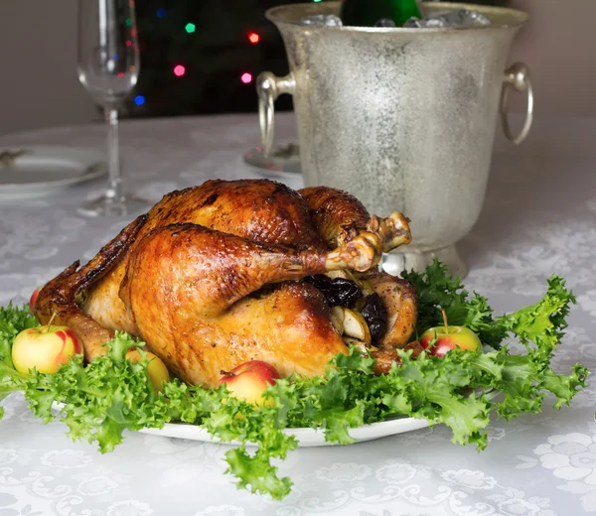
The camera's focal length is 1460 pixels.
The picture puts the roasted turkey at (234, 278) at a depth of 104.4 cm.
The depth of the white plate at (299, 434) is 98.2 cm.
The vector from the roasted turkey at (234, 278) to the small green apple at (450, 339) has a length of 17.5 cm.
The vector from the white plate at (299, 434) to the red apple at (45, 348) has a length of 21.8 cm.
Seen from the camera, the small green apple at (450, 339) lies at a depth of 109.6 cm.
